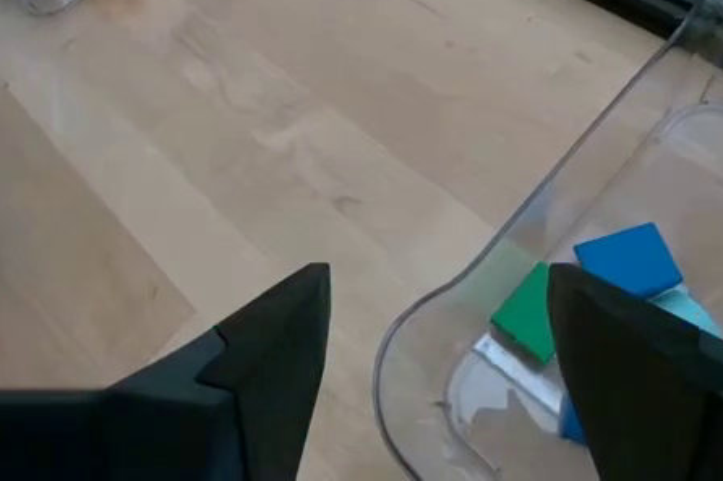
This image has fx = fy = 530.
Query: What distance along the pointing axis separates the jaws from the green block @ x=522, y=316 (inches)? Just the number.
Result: 4.1
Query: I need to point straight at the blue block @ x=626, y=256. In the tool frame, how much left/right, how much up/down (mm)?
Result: 94 to the right, then 55 down
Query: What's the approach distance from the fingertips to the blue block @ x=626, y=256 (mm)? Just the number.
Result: 116
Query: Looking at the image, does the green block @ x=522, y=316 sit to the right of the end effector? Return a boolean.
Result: True
